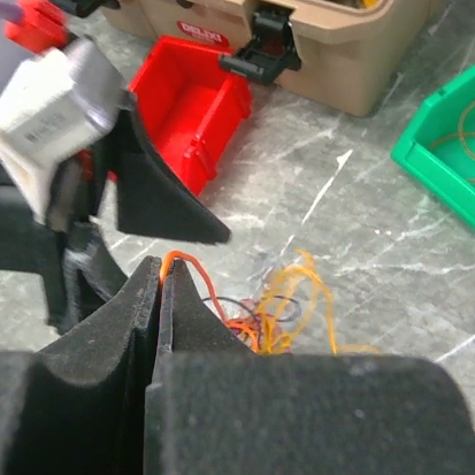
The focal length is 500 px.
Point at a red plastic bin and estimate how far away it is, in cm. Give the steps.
Location: (192, 97)
Opposite edges: (136, 76), (231, 136)
Span in the image = √((231 − 136)² + (136 − 76)²) = 112 px
Physical span ≈ 13.2 cm
Distance from the camera = focal length × physical span / span in the image = 500 × 13.2 / 112 = 58.9 cm
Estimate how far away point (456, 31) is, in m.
0.565
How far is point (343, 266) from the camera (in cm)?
49.3
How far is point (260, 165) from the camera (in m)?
0.573
